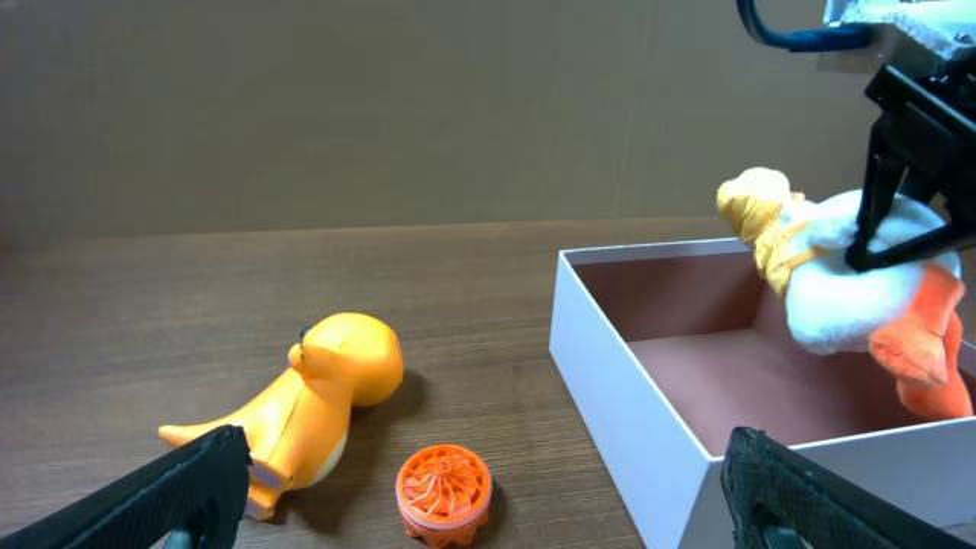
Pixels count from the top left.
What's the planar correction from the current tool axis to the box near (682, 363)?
In the gripper's frame, pointing the fingers straight at the box near (682, 363) calls for a shift of 0.154 metres to the right and 0.165 metres down.
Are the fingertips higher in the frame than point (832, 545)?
Yes.
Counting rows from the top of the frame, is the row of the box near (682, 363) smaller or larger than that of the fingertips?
The row number is smaller for the box near (682, 363).
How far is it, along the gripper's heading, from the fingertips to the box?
The approach-axis offset between the TCP and the box is 0.254 metres.
